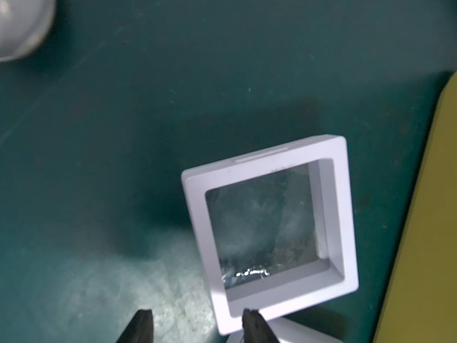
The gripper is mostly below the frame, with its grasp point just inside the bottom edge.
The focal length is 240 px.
1. So is the white box located at (309, 284) left of the fingers, or right of them?
right
2. After a 8 mm push forward along its pointing axis, is the end effector still shy of the white box located at (309, 284)? (Y/N)
Y
